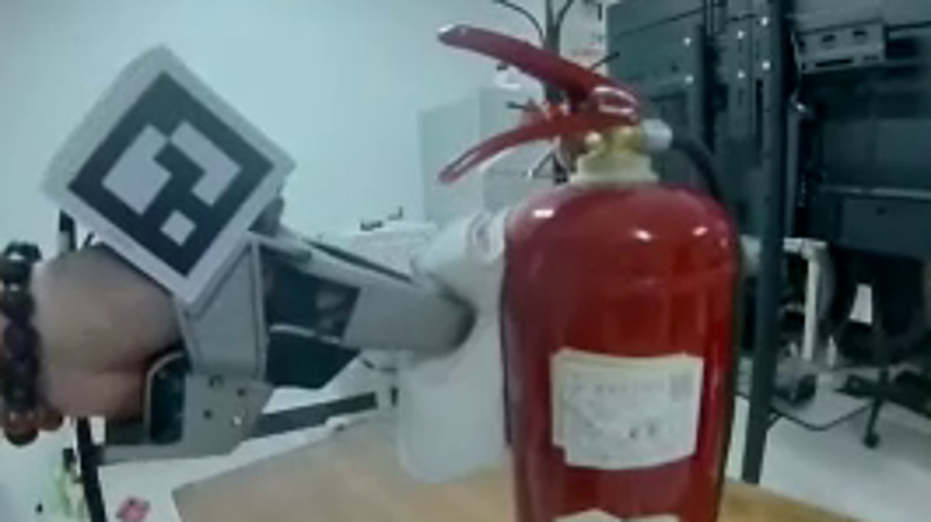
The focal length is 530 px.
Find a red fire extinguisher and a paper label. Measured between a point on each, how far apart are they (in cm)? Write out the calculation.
Red fire extinguisher: at (617, 261), depth ≈ 22.9 cm
Paper label: at (617, 411), depth ≈ 24.4 cm
Gap across the image ≈ 7.0 cm
Depth gap = 24.4 - 22.9 = 1.5 cm
Straight-line distance = √(gap across the image² + depth gap²) = √(7.0² + 1.5²) = 7.2 cm
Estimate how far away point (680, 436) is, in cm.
25.1
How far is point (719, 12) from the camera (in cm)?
113.5
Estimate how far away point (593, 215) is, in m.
0.24
